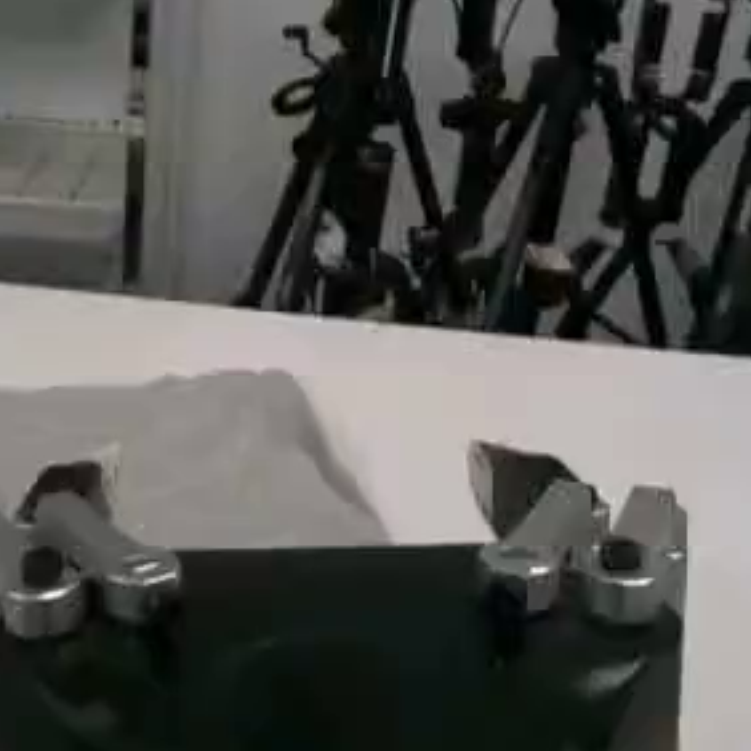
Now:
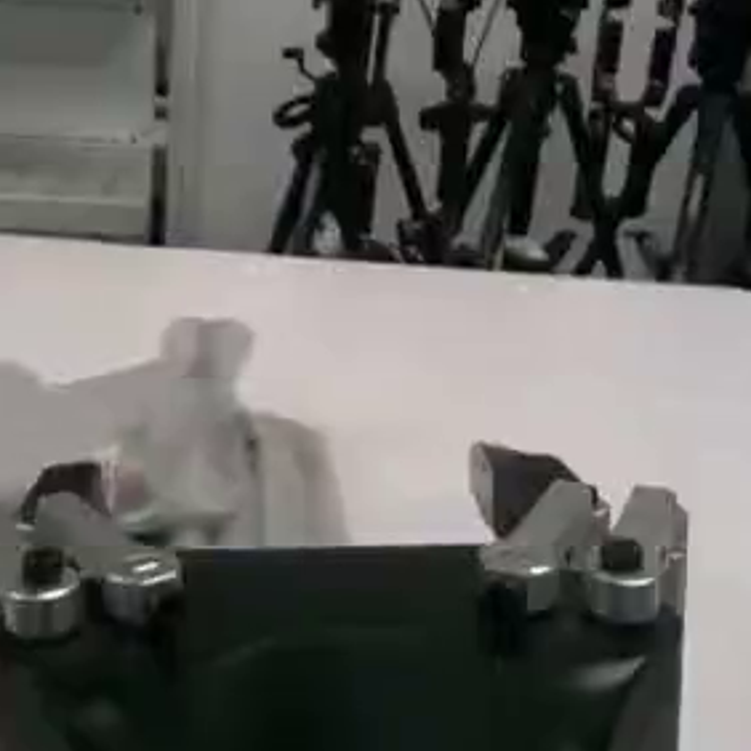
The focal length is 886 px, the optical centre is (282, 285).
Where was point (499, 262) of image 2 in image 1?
[519, 276]
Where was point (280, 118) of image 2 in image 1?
[279, 104]
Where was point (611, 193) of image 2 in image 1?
[645, 195]
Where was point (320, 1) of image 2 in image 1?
out of view
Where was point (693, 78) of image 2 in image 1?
[748, 72]
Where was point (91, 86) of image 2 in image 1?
[68, 61]
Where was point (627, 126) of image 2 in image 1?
[667, 122]
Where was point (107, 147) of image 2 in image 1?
[80, 131]
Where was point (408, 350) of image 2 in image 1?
[443, 480]
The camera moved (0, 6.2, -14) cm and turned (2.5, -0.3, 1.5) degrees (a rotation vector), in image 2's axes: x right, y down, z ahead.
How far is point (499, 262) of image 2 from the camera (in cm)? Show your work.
Match in image 1: (519, 276)
Lens distortion: small
With the camera's turn undone = (519, 276) rotated by (-2.5, 0.3, -1.5) degrees = (524, 308)
Shift in y = 308 - 262 = 46 px
Pixels from centre = 308 - 285 = 23 px
Depth = (focal length · move down - pixels from centre · move ahead) / shift = (886 · 6.2 - 23 · (-14)) / 46 = (5493.2 - (-322)) / 46 = 5815.2 / 46 = 126.4 cm
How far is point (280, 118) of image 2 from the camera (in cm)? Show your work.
Match in image 1: (279, 104)
Lens distortion: small
With the camera's turn undone = (279, 104) rotated by (-2.5, 0.3, -1.5) degrees = (279, 144)
Shift in y = 144 - 118 = 26 px
Pixels from centre = 144 - 285 = -141 px
Depth = (focal length · move down - pixels from centre · move ahead) / shift = (886 · 6.2 - (-141) · (-14)) / 26 = (5493.2 - 1974) / 26 = 3519.2 / 26 = 135.4 cm
